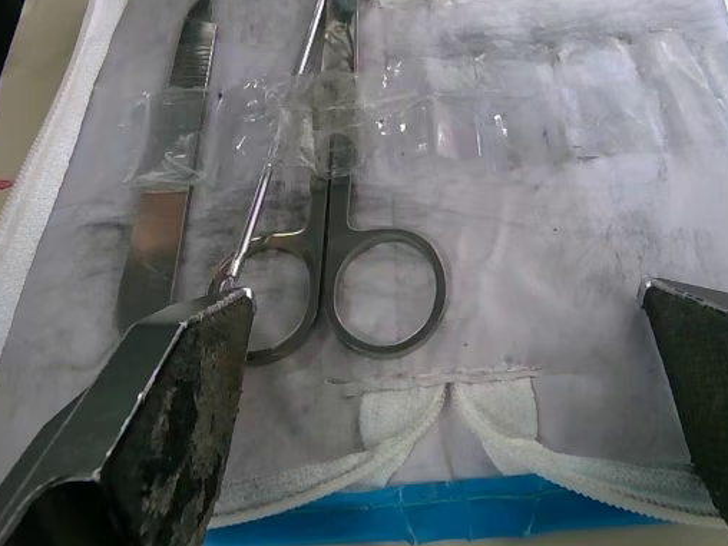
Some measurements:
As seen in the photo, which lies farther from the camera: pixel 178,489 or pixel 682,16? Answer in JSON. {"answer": "pixel 682,16"}
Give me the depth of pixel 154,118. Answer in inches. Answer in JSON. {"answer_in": 5.5}
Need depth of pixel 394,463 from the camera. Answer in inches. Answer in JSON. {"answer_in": 3.6}
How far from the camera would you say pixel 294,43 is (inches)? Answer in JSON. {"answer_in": 5.8}
